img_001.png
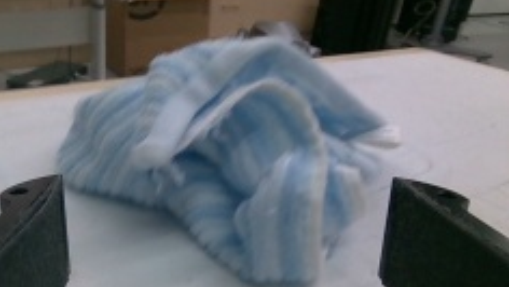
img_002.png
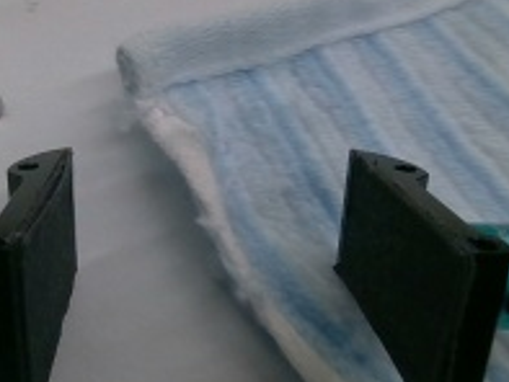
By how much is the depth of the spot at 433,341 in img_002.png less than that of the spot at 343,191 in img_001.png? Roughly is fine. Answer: 5 in.
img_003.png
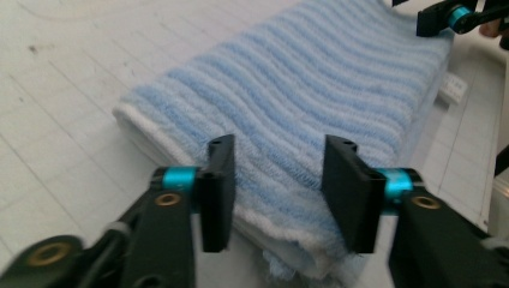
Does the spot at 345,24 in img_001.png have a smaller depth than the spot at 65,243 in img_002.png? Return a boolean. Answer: False
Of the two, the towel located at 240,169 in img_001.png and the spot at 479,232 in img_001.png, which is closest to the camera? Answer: The spot at 479,232 in img_001.png.
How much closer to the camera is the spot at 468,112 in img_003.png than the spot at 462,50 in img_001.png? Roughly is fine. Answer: 128 in.
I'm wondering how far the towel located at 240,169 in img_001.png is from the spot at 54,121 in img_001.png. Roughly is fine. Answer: 7 in.
